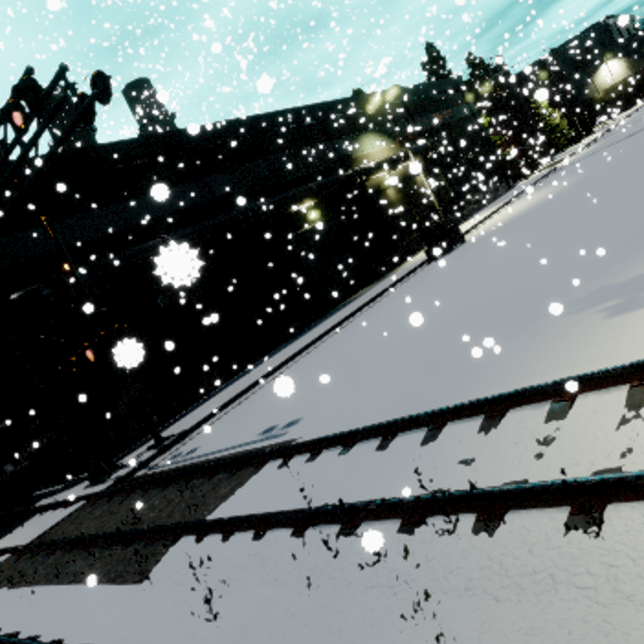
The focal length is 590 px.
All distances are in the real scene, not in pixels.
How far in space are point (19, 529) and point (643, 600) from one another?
16958mm

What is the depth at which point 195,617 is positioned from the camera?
20.9ft

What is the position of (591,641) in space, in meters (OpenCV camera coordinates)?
(1.57, 1.86, 3.53)

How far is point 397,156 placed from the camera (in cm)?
3726

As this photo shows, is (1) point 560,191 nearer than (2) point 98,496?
No

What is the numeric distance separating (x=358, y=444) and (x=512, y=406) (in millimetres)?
2663

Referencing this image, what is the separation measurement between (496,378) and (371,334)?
32.2ft

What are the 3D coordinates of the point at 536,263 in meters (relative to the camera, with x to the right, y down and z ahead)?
(5.83, -1.62, 16.22)

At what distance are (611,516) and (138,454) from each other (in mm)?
16111

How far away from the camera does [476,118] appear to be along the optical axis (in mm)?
51582

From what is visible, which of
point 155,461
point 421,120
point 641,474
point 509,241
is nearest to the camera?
point 641,474

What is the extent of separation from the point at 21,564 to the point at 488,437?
432 inches

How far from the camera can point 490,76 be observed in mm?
64168

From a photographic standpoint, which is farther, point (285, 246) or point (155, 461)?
point (285, 246)

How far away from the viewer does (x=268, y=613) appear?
18.6ft

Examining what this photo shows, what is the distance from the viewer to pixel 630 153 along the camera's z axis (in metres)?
31.8

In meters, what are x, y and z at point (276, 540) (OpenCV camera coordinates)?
(-0.57, 2.65, 7.19)

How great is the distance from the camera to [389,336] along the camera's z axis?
17.0m

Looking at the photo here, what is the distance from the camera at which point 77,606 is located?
28.1ft

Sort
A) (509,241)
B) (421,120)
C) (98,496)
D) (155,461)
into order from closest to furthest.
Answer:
(98,496)
(155,461)
(509,241)
(421,120)

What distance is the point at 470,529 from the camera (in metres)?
5.22

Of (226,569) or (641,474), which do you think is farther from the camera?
(226,569)

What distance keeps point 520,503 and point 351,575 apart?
1.75 metres
